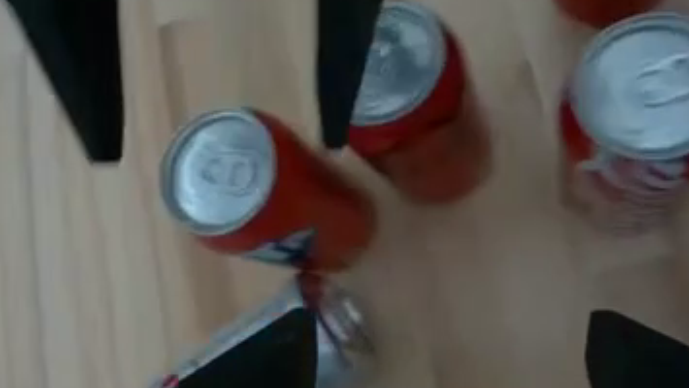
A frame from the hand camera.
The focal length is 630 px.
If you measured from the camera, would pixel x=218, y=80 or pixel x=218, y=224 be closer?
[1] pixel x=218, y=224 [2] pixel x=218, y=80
1
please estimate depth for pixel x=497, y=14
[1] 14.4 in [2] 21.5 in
1
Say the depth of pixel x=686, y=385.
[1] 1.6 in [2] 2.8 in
2
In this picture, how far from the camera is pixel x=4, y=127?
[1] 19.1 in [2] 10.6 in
1
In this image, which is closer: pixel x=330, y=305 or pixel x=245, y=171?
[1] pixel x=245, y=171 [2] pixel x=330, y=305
1
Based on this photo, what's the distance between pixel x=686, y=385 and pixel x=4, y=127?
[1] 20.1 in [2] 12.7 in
1
